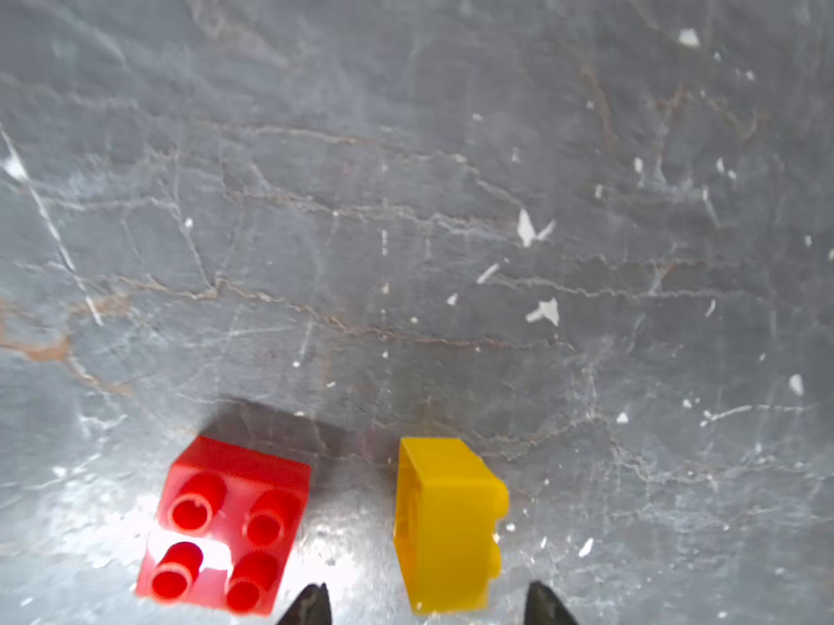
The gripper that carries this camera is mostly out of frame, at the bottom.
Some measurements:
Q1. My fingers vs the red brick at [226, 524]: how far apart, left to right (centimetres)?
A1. For the red brick at [226, 524]: 4.9 centimetres left.

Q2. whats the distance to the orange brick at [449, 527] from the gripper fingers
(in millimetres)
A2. It measures 17 millimetres.

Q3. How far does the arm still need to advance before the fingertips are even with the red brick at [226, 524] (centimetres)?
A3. Looks like 0.9 centimetres.

